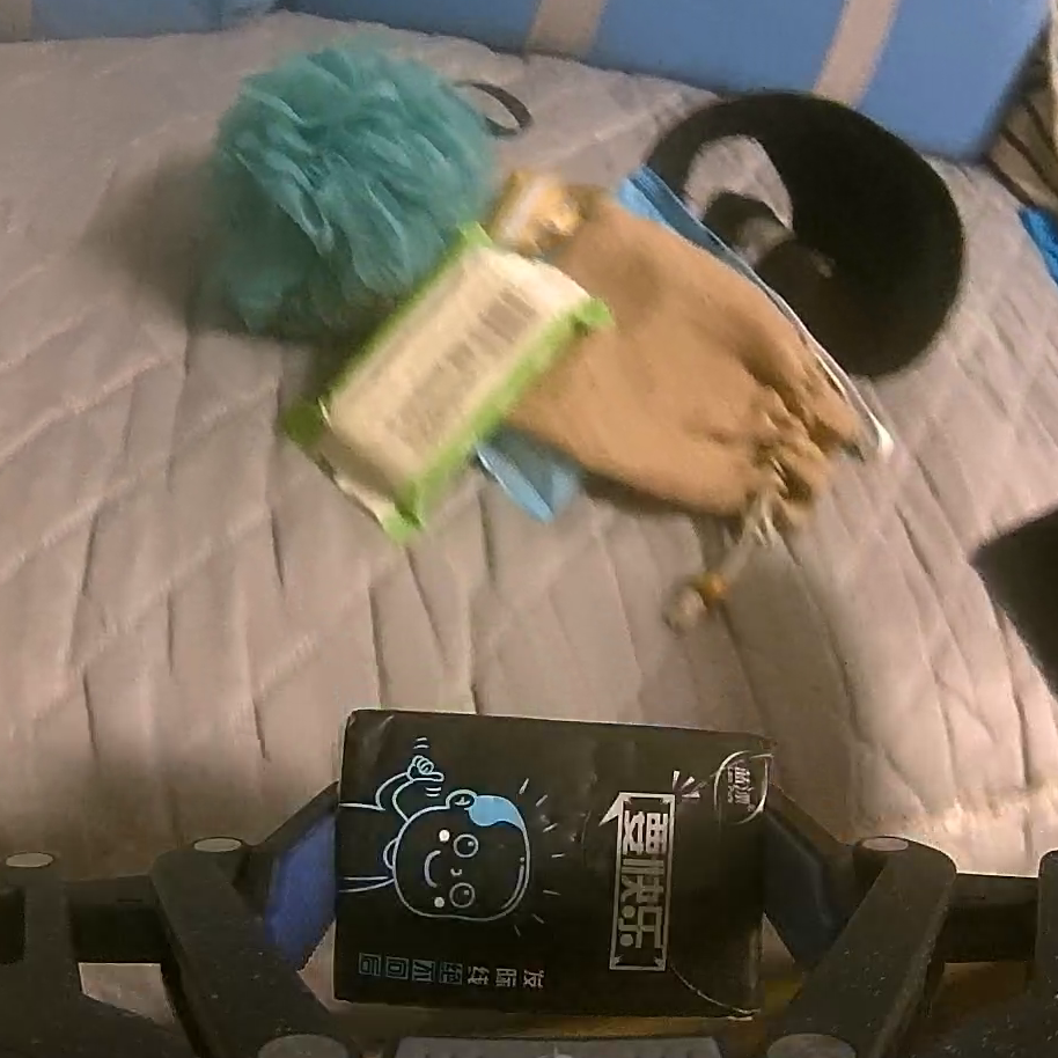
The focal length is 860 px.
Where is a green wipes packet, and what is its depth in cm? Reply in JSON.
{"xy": [403, 414], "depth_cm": 27.8}
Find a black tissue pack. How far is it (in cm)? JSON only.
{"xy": [513, 864], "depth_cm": 13.1}
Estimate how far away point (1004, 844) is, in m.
0.318
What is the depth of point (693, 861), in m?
0.132
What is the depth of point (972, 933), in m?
0.083
